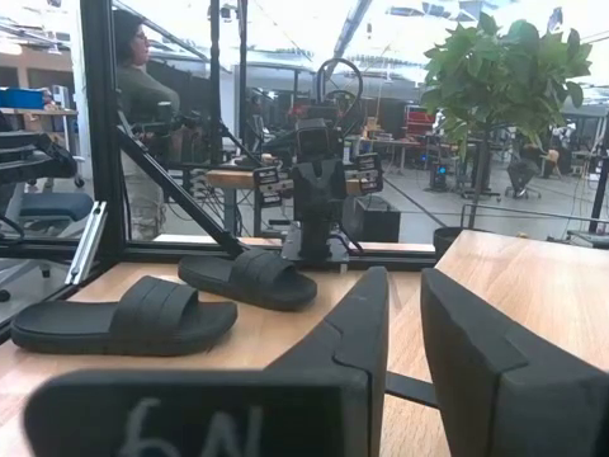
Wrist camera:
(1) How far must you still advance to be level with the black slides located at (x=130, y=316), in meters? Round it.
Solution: 0.29 meters
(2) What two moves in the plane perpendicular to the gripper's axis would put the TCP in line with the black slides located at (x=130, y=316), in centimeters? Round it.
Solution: 27 centimeters left, 19 centimeters down
